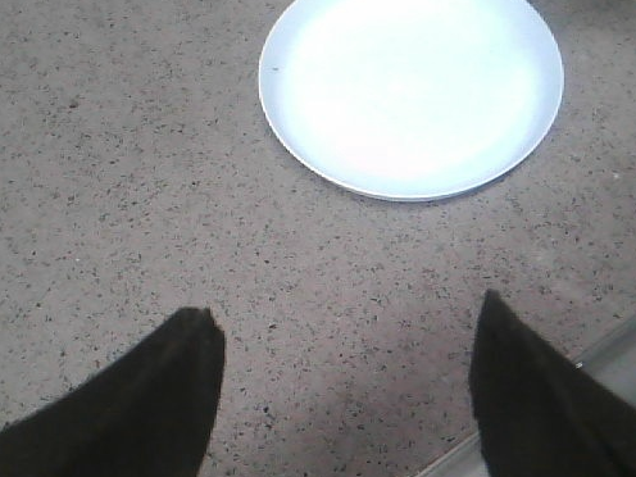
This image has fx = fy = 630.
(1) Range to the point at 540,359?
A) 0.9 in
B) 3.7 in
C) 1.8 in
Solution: B) 3.7 in
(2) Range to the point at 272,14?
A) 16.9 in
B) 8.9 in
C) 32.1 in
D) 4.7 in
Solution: A) 16.9 in
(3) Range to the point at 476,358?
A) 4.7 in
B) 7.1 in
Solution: A) 4.7 in
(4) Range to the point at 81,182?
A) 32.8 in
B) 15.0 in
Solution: B) 15.0 in
